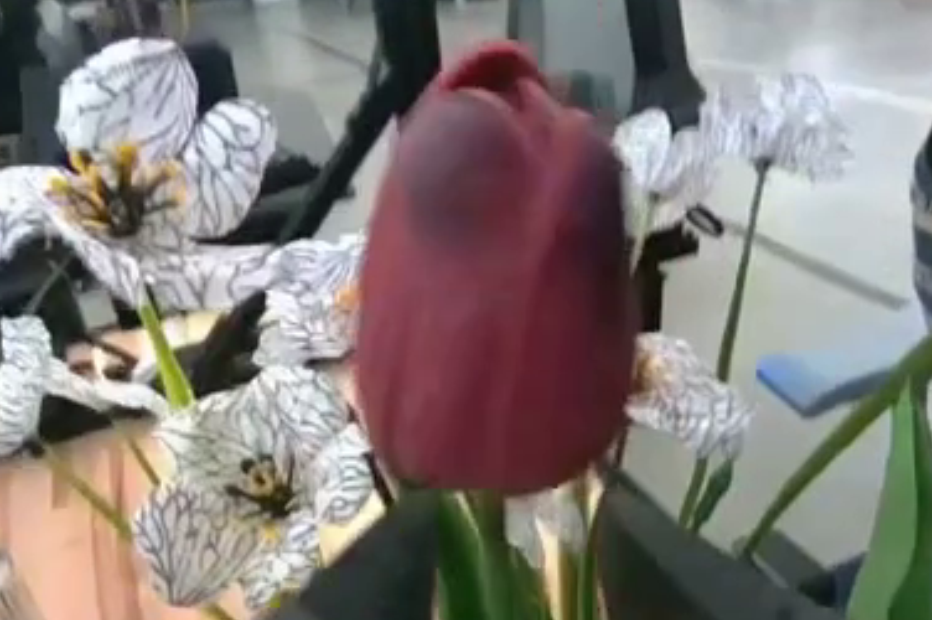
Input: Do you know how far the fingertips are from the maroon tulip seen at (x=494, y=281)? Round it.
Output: Something like 4cm.
